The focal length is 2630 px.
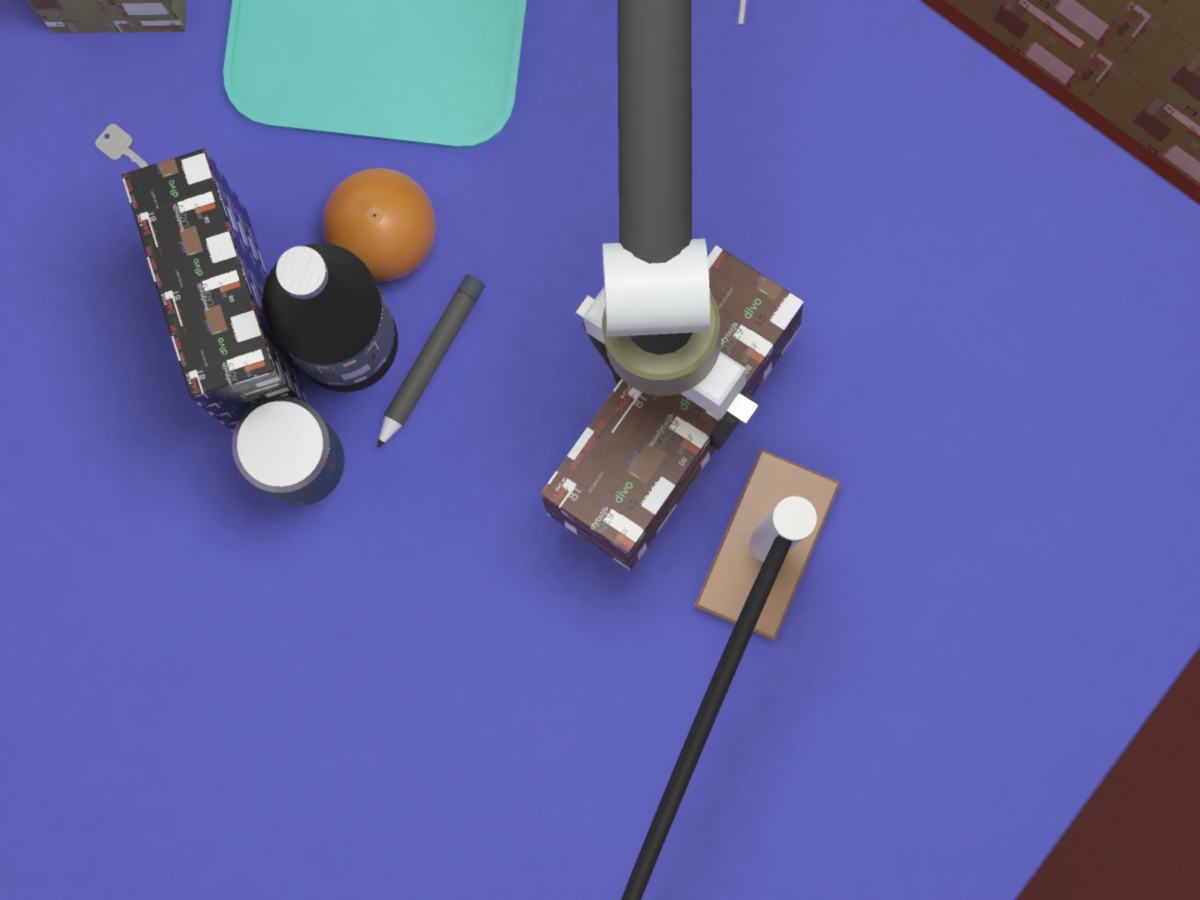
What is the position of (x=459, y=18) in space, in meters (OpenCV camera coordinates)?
(-0.103, -0.317, 1.933)

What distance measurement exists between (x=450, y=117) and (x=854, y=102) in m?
0.296

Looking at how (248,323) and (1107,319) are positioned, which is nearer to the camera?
(248,323)

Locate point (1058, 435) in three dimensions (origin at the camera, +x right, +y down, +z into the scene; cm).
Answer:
(33.2, -1.0, 190.6)

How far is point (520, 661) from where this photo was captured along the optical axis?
6.195ft

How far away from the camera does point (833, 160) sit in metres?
1.926

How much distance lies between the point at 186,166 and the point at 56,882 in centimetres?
53.1

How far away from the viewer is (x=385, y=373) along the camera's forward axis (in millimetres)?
1907

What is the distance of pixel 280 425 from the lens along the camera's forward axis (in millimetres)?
1782

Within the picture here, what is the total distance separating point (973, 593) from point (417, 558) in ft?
1.316

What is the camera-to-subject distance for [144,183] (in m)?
1.709

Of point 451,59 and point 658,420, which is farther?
point 451,59

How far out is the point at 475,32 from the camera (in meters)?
1.932

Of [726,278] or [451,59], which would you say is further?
[451,59]

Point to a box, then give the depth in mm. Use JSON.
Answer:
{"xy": [210, 285], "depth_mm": 1702}

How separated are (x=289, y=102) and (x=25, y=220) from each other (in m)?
0.211

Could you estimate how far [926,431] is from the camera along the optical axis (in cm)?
190.6

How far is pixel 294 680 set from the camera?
1.886 meters
